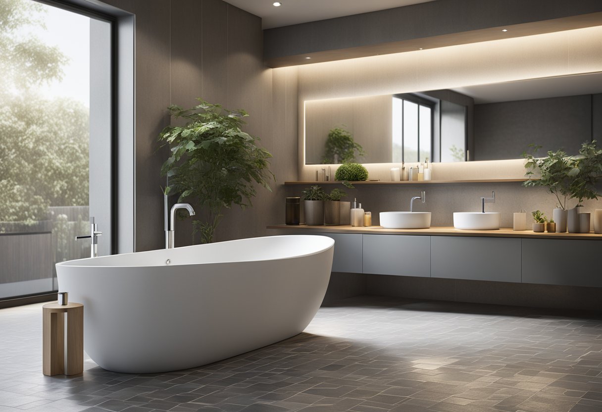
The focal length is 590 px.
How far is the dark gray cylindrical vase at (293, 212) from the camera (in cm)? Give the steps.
Edge pixels: (293, 197), (292, 225)
Real size ≈ 29.5 cm
Apparent size = √((293 − 292)² + (225 − 197)²) = 28 px
Distance from the camera = focal length × real size / apparent size = 590 × 29.5 / 28 = 621.6 cm
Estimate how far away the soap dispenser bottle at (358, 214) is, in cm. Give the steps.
Edge pixels: (356, 198), (355, 226)
Real size ≈ 28.2 cm
Apparent size = √((356 − 355)² + (226 − 198)²) = 28 px
Distance from the camera = focal length × real size / apparent size = 590 × 28.2 / 28 = 594.2 cm
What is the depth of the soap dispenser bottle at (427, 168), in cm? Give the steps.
Edge pixels: (427, 158), (427, 180)
Real size ≈ 22.5 cm
Apparent size = 180 − 158 = 22 px
Distance from the camera = focal length × real size / apparent size = 590 × 22.5 / 22 = 603.4 cm
